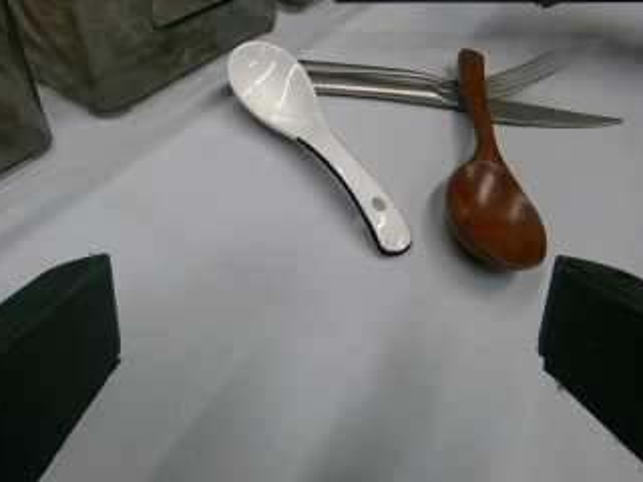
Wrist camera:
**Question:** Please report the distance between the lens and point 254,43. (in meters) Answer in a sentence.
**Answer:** The camera sees point 254,43 at a depth of 0.222 meters.

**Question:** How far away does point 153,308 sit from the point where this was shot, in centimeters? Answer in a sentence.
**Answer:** The estimated depth of point 153,308 from the camera is 14.2 centimeters.

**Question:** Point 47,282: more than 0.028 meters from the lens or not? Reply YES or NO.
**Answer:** YES

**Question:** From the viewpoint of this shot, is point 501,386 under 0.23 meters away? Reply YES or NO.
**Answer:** YES

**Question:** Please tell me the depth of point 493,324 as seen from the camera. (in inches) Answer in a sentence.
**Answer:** The camera sees point 493,324 at a depth of 6.5 inches.

